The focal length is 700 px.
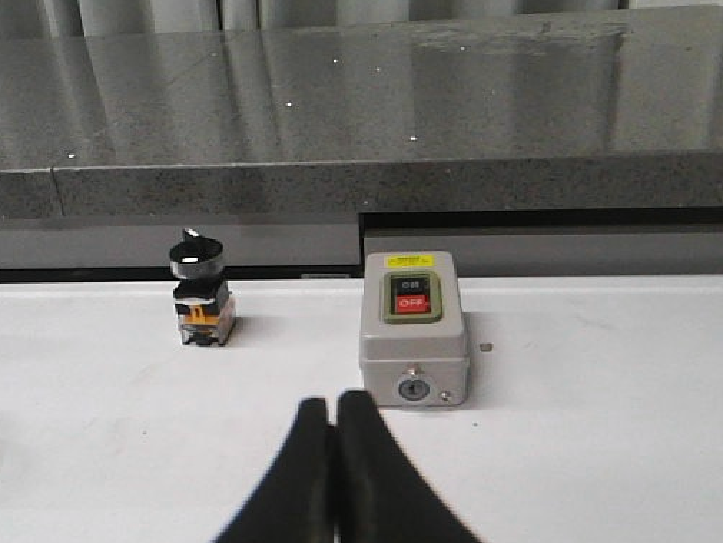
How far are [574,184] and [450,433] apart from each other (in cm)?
20.2

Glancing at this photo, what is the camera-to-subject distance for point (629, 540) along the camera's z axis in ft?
1.047

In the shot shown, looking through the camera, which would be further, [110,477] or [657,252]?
[657,252]

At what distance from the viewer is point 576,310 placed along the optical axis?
48.7 centimetres

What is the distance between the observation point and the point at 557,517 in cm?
33.1

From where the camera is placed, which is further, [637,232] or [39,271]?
[39,271]

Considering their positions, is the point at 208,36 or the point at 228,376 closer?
the point at 228,376

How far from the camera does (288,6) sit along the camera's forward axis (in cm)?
108.1

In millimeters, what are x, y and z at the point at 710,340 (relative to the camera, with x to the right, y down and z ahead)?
(215, 42, 451)

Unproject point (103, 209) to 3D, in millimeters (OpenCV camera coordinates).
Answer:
(-192, -46, 517)

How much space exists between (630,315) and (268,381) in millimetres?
243

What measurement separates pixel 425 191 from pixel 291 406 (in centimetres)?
18.0

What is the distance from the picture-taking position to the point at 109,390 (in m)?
0.429

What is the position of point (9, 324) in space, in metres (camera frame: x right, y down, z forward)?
(-0.254, 0.038, 0.501)

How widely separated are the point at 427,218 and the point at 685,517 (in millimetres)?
264

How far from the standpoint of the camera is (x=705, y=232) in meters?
0.508

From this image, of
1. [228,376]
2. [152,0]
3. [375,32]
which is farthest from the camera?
[152,0]

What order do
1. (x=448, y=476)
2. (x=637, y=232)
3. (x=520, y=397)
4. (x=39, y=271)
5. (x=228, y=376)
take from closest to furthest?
(x=448, y=476), (x=520, y=397), (x=228, y=376), (x=637, y=232), (x=39, y=271)

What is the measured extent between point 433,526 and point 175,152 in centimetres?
49.1

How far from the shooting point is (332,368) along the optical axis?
0.439m

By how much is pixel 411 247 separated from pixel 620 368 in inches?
6.76

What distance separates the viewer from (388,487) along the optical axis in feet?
0.273

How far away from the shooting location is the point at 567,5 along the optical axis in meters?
1.085
